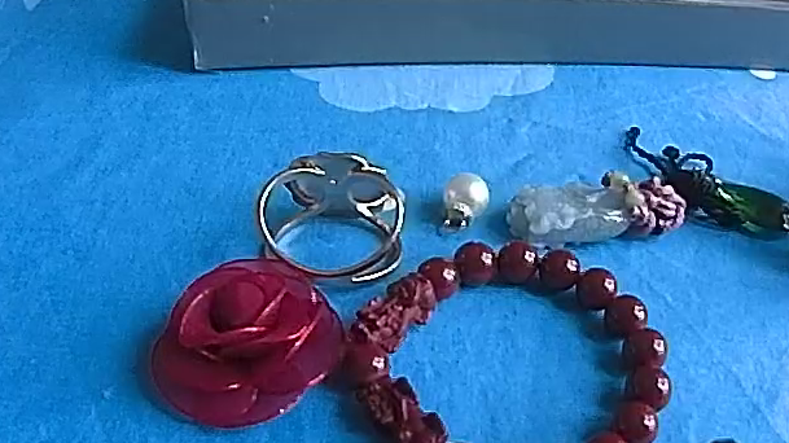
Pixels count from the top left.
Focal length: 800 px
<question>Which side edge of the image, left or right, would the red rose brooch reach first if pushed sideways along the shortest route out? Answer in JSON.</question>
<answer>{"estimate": "left"}</answer>
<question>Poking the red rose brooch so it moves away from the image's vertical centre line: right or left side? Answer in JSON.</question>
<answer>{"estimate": "right"}</answer>
